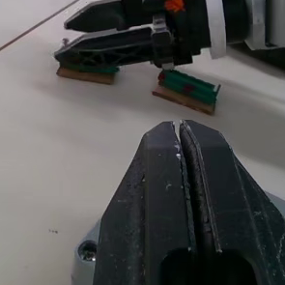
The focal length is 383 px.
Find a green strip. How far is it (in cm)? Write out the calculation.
Location: (187, 88)
Edge pixels: (161, 76), (217, 96)
Span in the image = sqrt((217 - 161)^2 + (96 - 76)^2) = 59 px
True span ≈ 4.5 cm
Depth = focal length * true span / span in the image = 383 * 4.5 / 59 = 29.2 cm
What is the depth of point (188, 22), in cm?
26.3
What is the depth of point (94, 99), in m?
0.280
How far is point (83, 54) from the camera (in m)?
0.281
